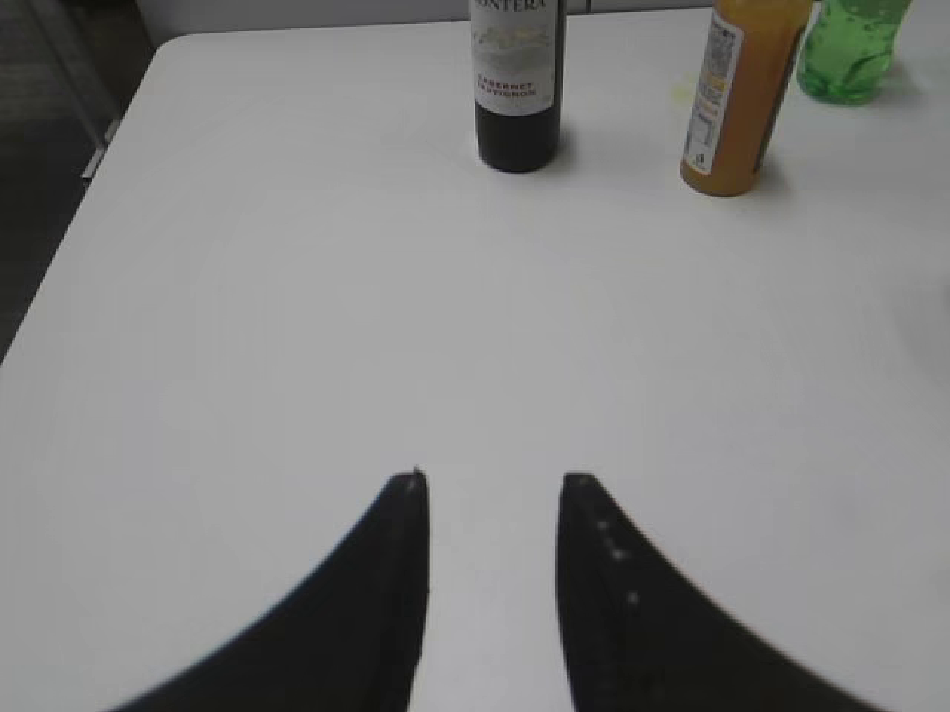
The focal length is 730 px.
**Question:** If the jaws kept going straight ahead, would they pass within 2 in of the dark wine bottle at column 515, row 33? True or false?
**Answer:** false

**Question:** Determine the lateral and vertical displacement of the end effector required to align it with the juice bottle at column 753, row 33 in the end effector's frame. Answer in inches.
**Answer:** Aligning the claw with the juice bottle at column 753, row 33 in the gripper frame takes 5.8 in right and 3.4 in up.

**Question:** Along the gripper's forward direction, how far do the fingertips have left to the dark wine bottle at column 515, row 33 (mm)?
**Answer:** Around 368 mm to go.

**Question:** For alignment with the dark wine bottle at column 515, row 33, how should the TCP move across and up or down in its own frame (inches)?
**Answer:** Aligning the claw with the dark wine bottle at column 515, row 33 in the gripper's own frame takes 0.7 in right and 3.5 in up.

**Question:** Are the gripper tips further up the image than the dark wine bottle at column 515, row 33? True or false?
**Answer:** False.

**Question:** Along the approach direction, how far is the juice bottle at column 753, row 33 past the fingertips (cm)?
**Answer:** Estimated 34.0 cm.

